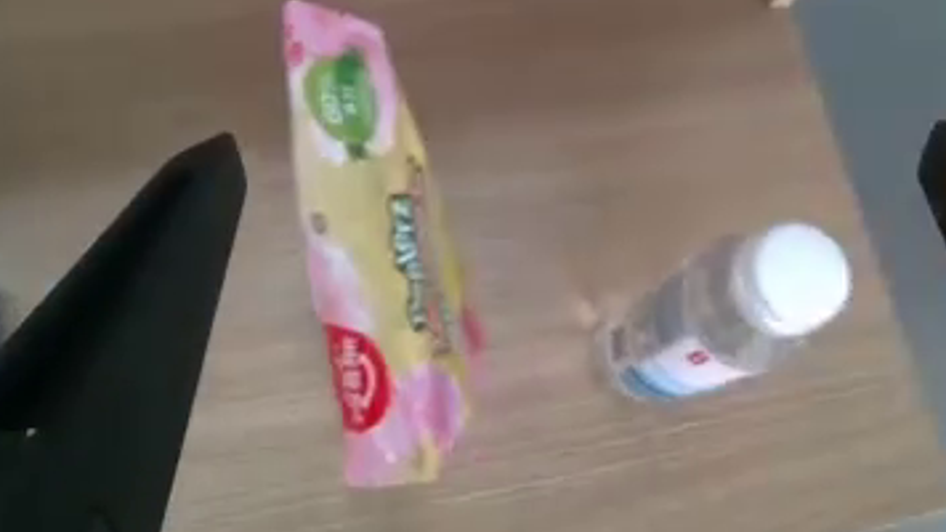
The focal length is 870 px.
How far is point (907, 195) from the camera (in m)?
1.377
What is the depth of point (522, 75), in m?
0.530
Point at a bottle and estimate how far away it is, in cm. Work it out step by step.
Position in the image: (729, 315)
Endpoints: (703, 252), (748, 374)
Size in pixels = √((748 - 703)² + (374 - 252)²) = 130 px
True size ≈ 5.2 cm
Depth = focal length × true size / size in pixels = 870 × 5.2 / 130 = 34.8 cm
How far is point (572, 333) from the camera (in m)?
0.490
